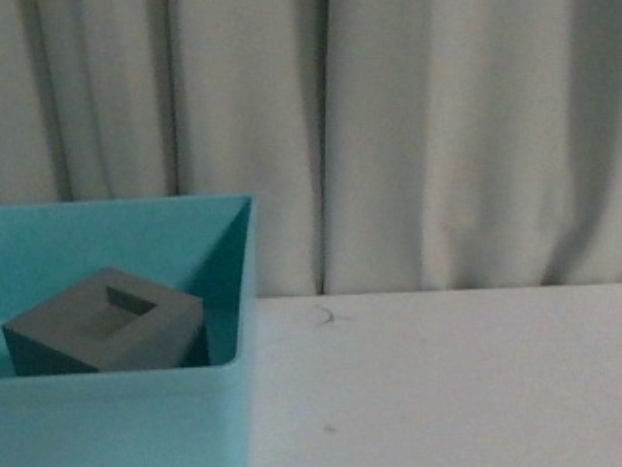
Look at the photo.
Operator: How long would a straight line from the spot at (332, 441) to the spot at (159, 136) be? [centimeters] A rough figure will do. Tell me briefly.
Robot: Close to 26 centimetres.
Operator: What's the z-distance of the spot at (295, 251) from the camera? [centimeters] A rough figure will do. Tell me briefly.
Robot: Depth: 64 centimetres.
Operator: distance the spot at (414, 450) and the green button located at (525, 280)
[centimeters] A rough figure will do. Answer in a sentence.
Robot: I'd need a view that shows the green button, and this one doesn't.
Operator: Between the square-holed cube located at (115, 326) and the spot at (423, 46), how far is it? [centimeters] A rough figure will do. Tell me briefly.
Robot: Somewhere around 28 centimetres.
